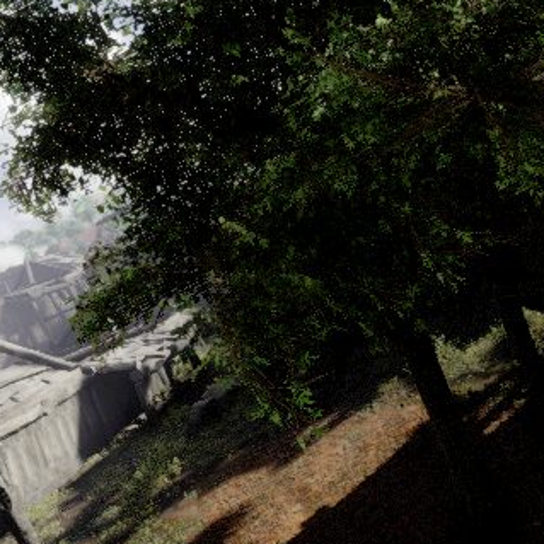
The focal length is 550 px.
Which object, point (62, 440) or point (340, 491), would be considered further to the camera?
point (62, 440)

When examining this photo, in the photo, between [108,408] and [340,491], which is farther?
[108,408]

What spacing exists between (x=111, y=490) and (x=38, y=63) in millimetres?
15265

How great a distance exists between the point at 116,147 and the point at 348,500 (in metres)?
8.35

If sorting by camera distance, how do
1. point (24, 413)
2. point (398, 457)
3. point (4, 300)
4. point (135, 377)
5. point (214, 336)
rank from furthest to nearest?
point (4, 300) > point (214, 336) > point (135, 377) > point (24, 413) > point (398, 457)

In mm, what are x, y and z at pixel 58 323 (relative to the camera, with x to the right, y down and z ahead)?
(-18803, 4264, 53760)

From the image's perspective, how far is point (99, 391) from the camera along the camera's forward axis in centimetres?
2454

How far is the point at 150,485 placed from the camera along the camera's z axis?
57.6ft

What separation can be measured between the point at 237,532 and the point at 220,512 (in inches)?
52.6

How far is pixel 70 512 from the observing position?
726 inches

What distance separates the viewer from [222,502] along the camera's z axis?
14401mm

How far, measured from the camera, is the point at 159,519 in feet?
49.7

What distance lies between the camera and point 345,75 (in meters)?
3.70

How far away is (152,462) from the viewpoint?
17.7 m

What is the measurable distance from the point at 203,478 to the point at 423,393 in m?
9.64

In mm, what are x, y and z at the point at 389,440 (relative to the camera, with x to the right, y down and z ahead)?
(2862, 3924, 13094)

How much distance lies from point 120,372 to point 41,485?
240 inches

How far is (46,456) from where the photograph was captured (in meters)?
21.2

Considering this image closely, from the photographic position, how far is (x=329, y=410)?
16481mm

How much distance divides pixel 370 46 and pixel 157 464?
1574 cm

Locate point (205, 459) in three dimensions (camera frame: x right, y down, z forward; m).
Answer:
(-1.79, 5.42, 17.24)

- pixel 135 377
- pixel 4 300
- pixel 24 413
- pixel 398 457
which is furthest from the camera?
pixel 4 300

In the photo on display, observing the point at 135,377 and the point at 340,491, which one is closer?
the point at 340,491
